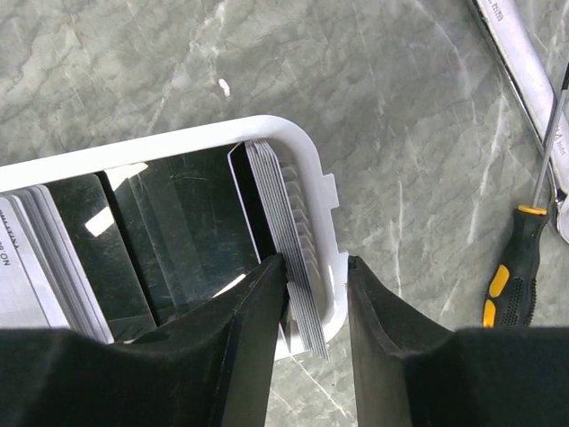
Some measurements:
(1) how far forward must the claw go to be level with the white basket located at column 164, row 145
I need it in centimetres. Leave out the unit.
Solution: 4.9
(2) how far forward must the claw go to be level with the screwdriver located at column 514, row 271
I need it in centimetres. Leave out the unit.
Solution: 3.3
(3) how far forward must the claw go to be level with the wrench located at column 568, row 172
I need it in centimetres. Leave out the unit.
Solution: 7.4
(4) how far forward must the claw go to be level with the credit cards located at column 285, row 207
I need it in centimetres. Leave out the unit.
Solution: 2.1
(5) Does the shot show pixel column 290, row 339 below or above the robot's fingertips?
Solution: Below.
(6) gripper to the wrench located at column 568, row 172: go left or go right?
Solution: right
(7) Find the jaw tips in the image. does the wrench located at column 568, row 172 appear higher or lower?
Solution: Higher.
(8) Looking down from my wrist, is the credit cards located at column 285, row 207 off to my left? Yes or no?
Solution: Yes.
